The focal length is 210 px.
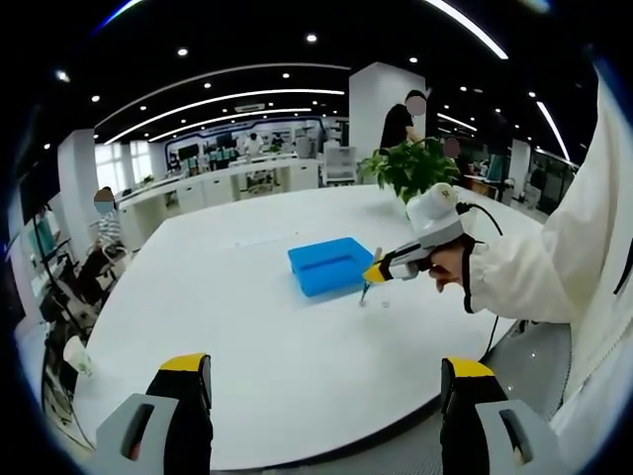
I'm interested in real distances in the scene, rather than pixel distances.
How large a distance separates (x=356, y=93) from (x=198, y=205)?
3.109m

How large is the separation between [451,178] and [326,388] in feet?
2.454

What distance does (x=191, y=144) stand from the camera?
3.866 m

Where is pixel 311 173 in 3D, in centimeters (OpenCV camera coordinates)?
(-24.0, -112.4, 265.6)

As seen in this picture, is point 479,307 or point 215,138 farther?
point 215,138

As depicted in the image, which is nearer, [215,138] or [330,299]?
[330,299]

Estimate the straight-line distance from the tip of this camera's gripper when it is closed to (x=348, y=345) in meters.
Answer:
0.217

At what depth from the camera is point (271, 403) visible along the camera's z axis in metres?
0.227

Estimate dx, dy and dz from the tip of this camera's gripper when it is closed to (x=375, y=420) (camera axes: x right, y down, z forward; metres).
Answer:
(0.056, 0.151, 0.089)

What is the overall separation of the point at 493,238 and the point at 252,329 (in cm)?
87.0

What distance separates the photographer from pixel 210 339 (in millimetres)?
311

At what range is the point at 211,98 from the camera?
3048 mm

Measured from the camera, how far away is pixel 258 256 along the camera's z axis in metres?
0.552

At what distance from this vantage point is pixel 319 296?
16.46 inches

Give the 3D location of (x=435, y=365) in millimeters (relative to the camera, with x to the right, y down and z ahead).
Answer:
(167, 170, 266)

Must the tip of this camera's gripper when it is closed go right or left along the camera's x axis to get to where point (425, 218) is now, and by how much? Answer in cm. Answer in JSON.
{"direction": "right", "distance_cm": 11.9}

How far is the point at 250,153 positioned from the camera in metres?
4.655

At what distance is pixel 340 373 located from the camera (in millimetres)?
271

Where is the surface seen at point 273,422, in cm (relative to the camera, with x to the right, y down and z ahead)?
(-7.2, 21.3, 20.2)

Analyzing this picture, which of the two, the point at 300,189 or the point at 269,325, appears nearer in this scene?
the point at 269,325

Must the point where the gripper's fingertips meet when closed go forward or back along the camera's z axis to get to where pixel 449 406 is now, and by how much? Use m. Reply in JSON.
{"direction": "back", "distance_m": 0.053}

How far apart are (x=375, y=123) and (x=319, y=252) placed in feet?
9.968

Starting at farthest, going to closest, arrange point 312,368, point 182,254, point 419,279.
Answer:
point 182,254, point 419,279, point 312,368

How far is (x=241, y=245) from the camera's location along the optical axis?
0.609 m

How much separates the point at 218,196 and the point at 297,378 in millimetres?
2670

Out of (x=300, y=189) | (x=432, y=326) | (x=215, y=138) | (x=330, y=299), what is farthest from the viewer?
(x=215, y=138)

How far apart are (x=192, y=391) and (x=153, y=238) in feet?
3.210
